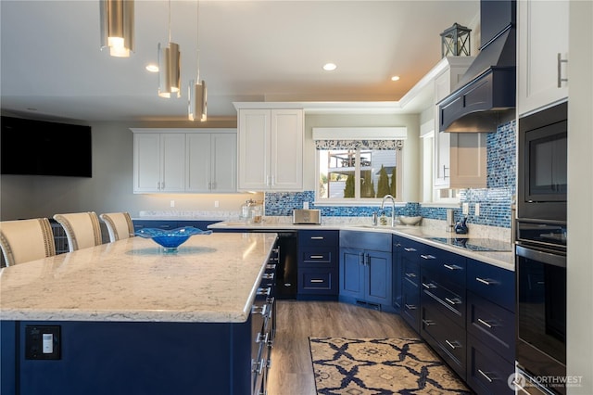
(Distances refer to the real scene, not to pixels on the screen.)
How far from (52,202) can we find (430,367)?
21.6 feet

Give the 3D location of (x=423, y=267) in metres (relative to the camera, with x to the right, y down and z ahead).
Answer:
(1.00, 0.55, 2.62)

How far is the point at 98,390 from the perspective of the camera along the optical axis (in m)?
0.93

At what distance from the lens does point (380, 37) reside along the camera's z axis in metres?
3.10

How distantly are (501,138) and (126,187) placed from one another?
226 inches

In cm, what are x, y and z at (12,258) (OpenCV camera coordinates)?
(-148, 32, 174)

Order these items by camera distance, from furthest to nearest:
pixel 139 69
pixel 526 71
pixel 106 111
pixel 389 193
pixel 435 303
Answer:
1. pixel 106 111
2. pixel 389 193
3. pixel 139 69
4. pixel 435 303
5. pixel 526 71

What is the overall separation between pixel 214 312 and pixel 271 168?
3.52m

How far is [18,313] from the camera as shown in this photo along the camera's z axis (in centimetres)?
83

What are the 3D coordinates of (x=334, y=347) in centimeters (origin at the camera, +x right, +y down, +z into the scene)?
(30, 119, 265)

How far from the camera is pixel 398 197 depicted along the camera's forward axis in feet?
14.9

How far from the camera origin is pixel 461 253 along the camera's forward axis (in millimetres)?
2008

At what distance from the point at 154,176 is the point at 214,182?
100 cm

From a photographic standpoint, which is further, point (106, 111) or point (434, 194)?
point (106, 111)

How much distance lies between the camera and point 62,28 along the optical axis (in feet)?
9.77

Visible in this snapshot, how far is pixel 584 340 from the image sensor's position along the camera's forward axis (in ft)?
2.87

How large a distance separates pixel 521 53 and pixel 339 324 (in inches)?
101

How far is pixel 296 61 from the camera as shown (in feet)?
11.9

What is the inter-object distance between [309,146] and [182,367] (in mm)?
3880

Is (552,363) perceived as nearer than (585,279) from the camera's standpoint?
No

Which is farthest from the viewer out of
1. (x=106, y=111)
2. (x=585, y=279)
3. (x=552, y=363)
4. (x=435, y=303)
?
(x=106, y=111)

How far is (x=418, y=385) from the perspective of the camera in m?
2.10

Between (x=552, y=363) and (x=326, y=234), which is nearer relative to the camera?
(x=552, y=363)
